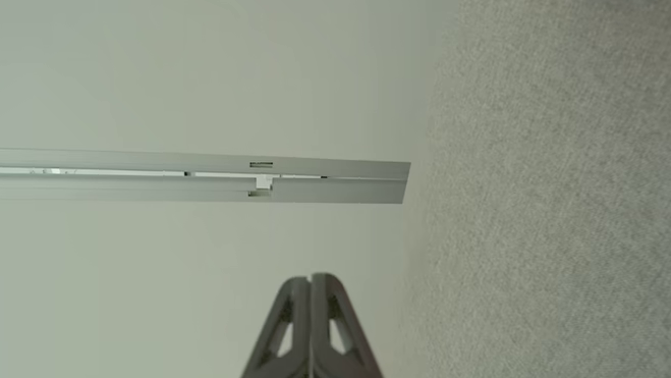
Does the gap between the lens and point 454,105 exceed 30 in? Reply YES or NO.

NO

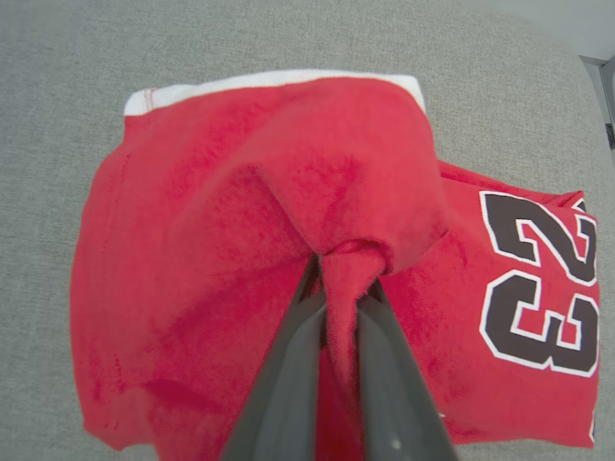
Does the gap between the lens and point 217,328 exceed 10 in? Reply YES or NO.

NO

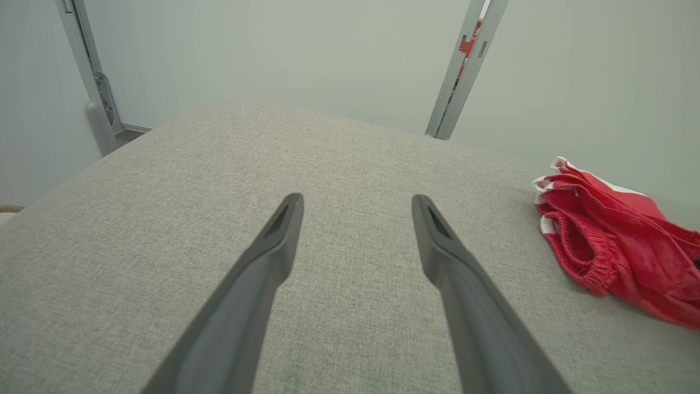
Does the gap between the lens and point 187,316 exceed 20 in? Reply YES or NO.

NO

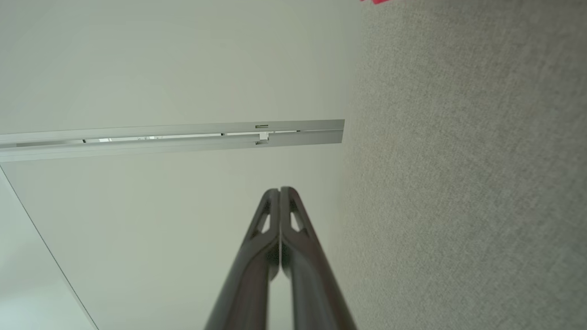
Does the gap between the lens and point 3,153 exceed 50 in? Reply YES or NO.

NO

